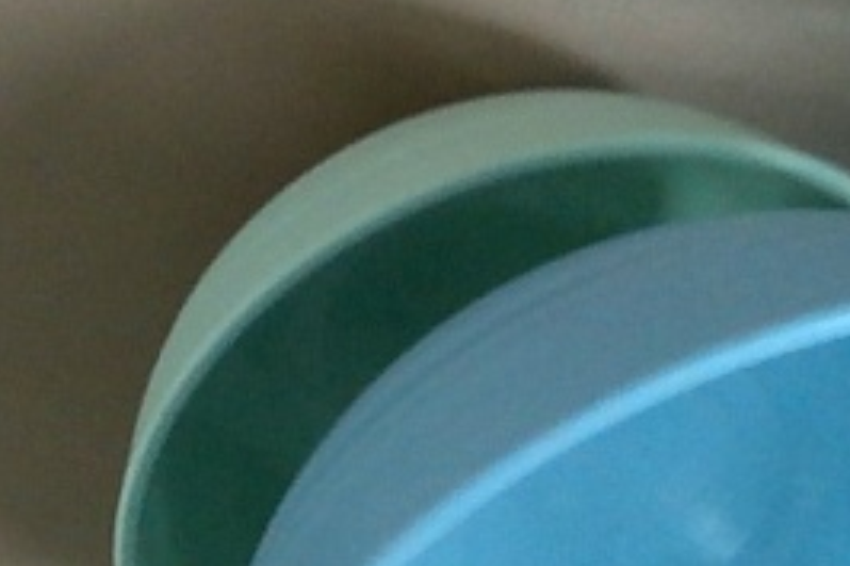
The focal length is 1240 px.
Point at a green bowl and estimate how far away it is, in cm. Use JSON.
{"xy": [340, 298], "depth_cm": 20.5}
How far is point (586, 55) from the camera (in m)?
0.200
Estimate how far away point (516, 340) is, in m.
0.126
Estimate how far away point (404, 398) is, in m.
0.131
